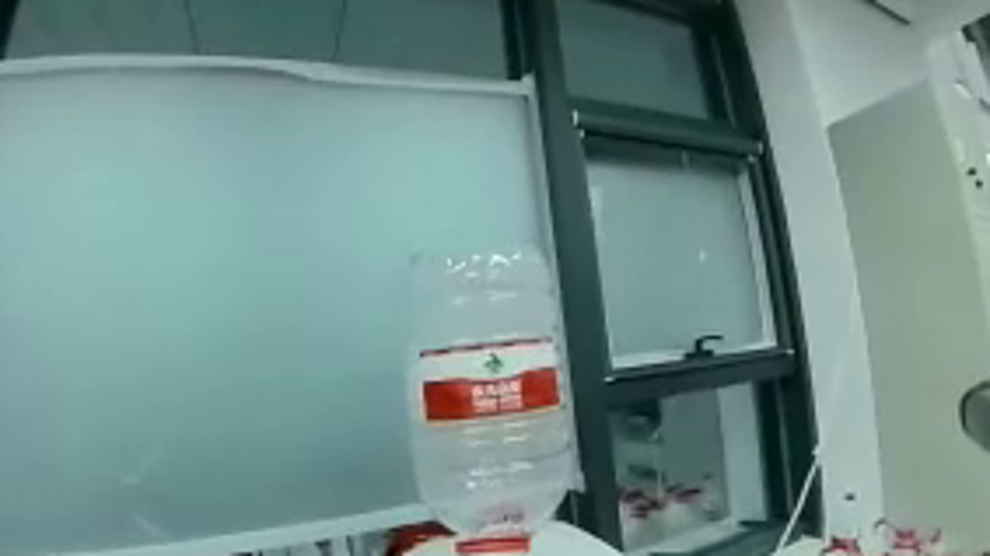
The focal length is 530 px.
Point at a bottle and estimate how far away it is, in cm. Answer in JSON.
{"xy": [488, 424], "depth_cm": 68.9}
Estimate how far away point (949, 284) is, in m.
1.308
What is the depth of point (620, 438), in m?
1.780
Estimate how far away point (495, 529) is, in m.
0.710
